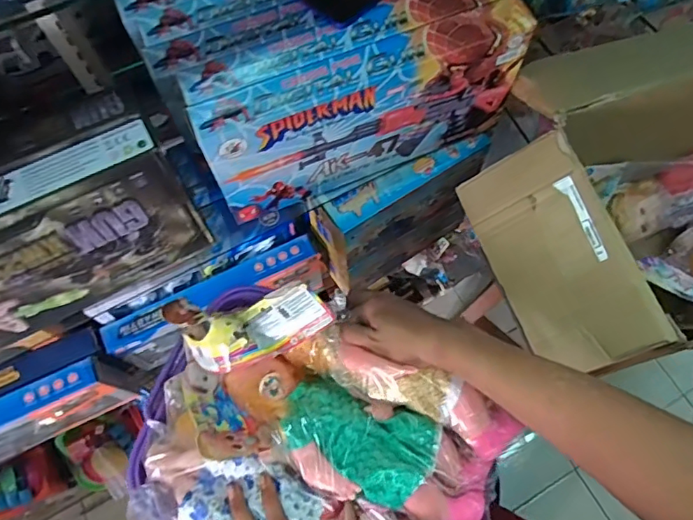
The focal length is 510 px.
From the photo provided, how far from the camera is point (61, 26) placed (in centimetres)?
62.3

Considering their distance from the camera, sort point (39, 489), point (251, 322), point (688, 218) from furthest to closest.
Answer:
1. point (39, 489)
2. point (688, 218)
3. point (251, 322)

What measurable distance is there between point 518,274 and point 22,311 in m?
0.567

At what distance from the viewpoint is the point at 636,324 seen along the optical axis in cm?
50.0

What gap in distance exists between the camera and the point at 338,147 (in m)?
0.651

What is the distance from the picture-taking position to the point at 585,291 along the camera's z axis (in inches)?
21.01

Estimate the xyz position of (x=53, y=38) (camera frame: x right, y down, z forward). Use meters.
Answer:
(-0.362, -0.275, 0.642)

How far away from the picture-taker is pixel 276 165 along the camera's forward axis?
625mm

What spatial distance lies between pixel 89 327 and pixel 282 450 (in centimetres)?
42.9

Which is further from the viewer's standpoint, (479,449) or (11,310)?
(11,310)

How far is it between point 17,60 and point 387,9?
0.530 meters

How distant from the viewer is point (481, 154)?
2.632 feet

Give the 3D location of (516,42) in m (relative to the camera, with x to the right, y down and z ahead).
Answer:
(0.201, -0.258, 0.600)

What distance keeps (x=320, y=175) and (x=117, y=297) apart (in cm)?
35.6

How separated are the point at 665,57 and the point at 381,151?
960 mm

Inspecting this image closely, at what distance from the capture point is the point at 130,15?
0.598m

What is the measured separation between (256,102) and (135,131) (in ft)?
0.414

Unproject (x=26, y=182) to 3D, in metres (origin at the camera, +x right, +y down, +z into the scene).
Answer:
(-0.305, -0.074, 0.497)

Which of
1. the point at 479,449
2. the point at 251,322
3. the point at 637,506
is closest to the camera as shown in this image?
the point at 637,506

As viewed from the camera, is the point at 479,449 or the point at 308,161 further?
the point at 308,161

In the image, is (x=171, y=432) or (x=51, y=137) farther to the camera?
(x=171, y=432)

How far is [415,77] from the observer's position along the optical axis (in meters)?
0.580

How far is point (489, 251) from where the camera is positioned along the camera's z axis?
0.591 meters
